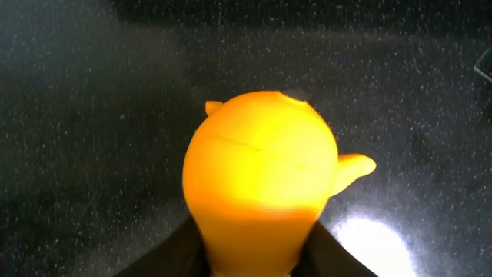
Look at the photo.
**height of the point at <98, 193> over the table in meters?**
Its height is 0.000 m.

